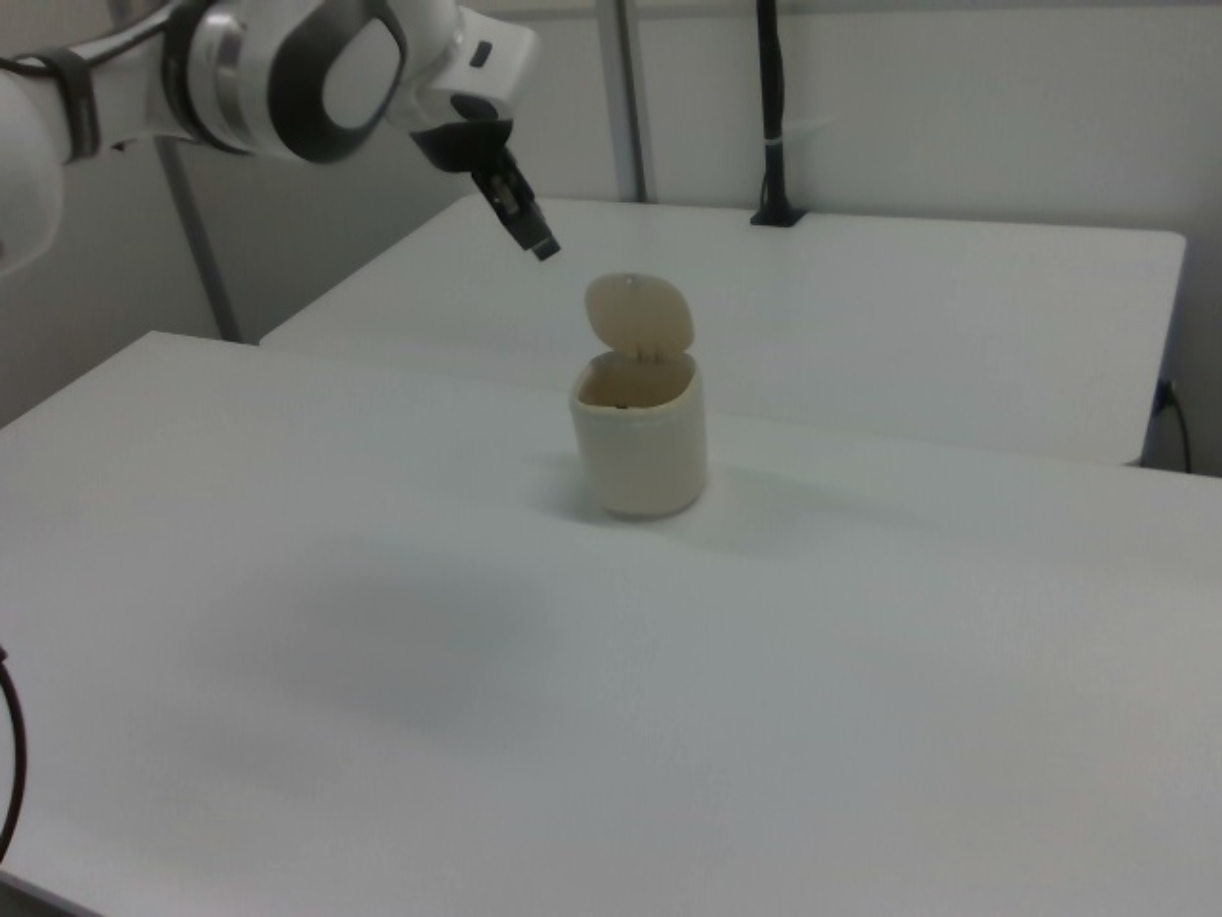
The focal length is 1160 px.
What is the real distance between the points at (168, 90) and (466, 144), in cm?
20.9
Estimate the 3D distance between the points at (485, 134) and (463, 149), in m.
0.020
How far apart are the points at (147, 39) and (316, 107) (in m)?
0.131
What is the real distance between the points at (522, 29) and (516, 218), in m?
0.142
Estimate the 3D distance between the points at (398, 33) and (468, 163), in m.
0.142
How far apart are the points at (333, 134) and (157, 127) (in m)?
0.130
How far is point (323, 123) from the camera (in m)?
0.708
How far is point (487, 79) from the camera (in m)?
0.784
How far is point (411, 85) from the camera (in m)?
0.789
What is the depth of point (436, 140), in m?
0.844
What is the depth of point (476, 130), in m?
0.846
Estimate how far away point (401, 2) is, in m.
0.743
